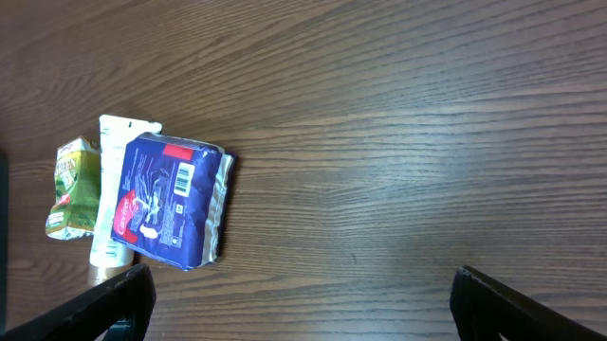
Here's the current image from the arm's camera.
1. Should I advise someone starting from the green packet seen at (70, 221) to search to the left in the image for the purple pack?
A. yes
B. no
B. no
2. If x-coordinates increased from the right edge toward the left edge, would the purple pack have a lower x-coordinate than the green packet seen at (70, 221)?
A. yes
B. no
A. yes
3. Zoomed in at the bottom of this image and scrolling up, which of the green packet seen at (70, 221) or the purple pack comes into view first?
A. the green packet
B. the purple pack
A. the green packet
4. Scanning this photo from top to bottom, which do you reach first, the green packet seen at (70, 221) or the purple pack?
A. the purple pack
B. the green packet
A. the purple pack
